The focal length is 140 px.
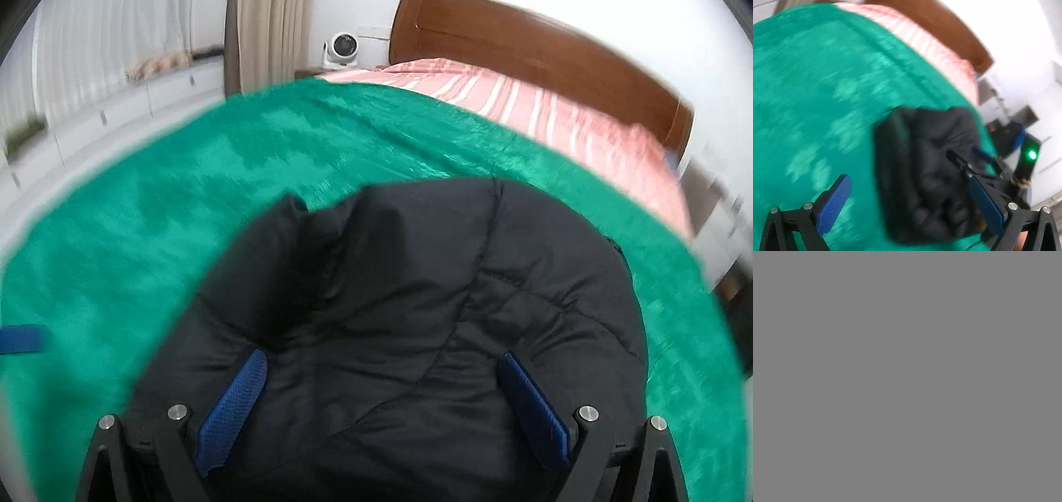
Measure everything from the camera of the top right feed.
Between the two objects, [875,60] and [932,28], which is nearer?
[875,60]

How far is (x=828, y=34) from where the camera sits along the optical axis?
391 millimetres

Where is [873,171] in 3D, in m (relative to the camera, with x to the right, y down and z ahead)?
(-0.066, 0.087, 0.254)

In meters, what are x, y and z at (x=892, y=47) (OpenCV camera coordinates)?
(-0.085, -0.439, 0.706)

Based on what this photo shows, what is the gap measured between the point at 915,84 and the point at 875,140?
0.40 m

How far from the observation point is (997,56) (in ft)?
6.06

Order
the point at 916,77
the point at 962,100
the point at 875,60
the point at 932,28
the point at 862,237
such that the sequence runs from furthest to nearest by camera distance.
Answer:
the point at 932,28, the point at 962,100, the point at 916,77, the point at 875,60, the point at 862,237

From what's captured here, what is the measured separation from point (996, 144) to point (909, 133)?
2.24 metres

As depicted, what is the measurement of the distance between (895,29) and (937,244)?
1.46 m

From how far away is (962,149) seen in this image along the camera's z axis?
267mm

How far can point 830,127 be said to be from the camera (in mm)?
241

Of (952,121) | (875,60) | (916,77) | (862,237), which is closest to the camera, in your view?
(862,237)

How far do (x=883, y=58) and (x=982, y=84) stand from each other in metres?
2.22

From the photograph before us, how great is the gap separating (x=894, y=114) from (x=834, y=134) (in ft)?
0.47

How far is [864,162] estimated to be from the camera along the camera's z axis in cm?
25.3

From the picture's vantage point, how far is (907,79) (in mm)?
591

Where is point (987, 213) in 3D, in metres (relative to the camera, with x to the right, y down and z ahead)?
(0.052, 0.056, 0.068)

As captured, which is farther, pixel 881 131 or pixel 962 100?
pixel 962 100

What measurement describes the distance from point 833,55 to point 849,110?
0.722 feet

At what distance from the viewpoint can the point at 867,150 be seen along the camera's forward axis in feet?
0.90

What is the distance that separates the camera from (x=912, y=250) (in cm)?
19.6

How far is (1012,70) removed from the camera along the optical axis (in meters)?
1.98

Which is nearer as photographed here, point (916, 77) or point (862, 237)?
point (862, 237)
